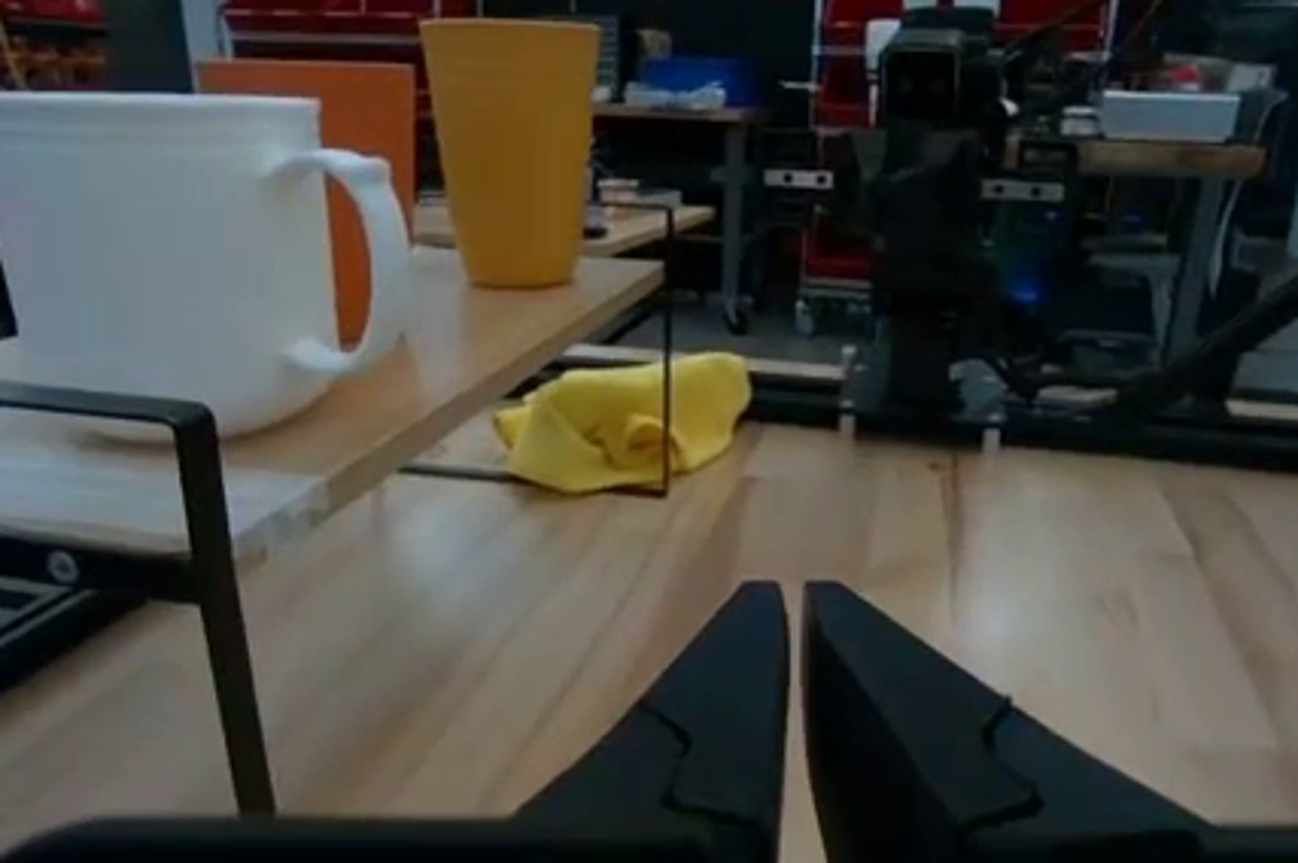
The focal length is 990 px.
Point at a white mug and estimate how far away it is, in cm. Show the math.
Position in the image: (153, 192)
Opposite edges: (4, 261), (405, 269)
Size in pixels = sqrt((405 - 4)^2 + (269 - 261)^2) = 401 px
True size ≈ 10.4 cm
Distance = focal length * true size / size in pixels = 990 * 10.4 / 401 = 25.7 cm
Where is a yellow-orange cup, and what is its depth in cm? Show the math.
Position in the image: (512, 65)
Opposite edges: (442, 153), (585, 153)
Size in pixels = 585 - 442 = 143 px
True size ≈ 7.0 cm
Distance = focal length * true size / size in pixels = 990 * 7.0 / 143 = 48.5 cm
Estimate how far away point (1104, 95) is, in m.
2.186
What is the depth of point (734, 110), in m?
3.513
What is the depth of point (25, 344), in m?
0.268
